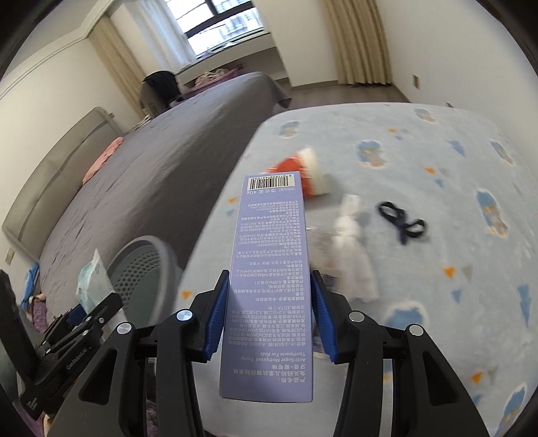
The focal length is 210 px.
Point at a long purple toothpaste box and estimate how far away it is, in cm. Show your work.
Position in the image: (269, 269)
Edges: (229, 287), (310, 287)
Size in the image = 310 - 229 = 81 px
Actual size ≈ 4.2 cm
Distance = focal length · actual size / size in the image = 210 · 4.2 / 81 = 10.9 cm
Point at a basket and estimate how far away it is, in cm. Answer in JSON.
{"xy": [141, 269], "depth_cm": 41.8}
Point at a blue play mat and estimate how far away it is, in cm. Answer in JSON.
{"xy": [437, 202], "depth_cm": 21.5}
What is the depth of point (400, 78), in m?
1.08
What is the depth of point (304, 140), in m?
0.40
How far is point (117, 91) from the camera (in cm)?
185.1
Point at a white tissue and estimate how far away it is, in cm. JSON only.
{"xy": [353, 255], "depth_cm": 20.7}
